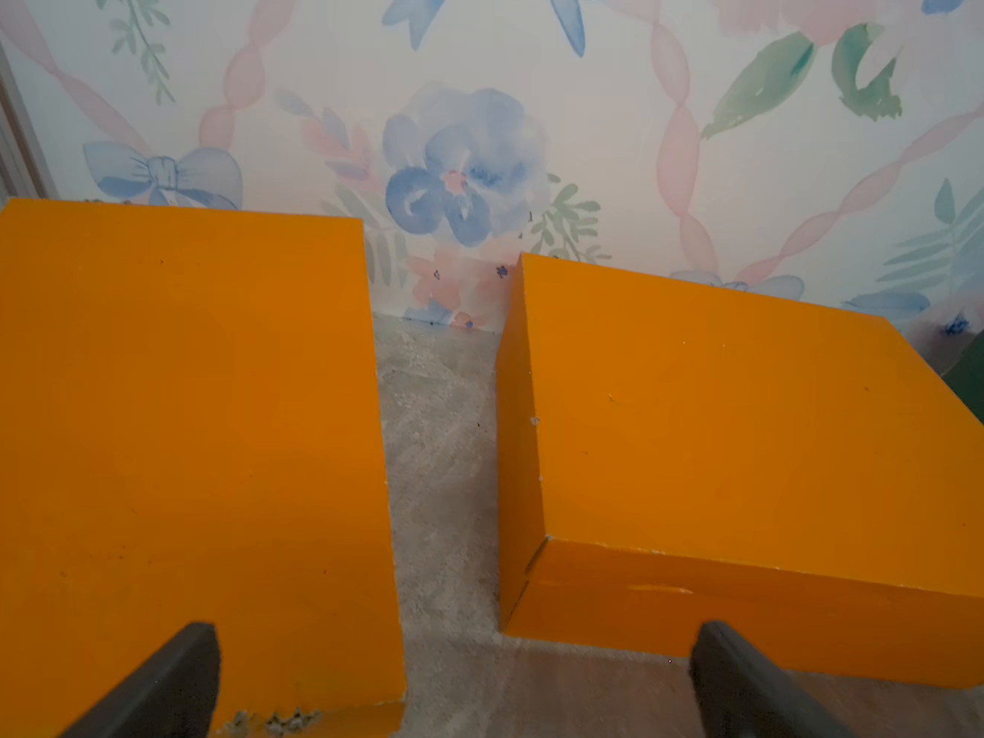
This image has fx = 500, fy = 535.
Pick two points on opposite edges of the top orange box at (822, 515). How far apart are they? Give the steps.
Actual size ≈ 27.2 cm
Edge pixels: (804, 669), (848, 312)
Apparent size = sqrt((848 - 804)^2 + (669 - 312)^2) = 360 px
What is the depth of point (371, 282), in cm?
52.2
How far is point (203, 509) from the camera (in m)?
0.221
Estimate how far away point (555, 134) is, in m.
0.428
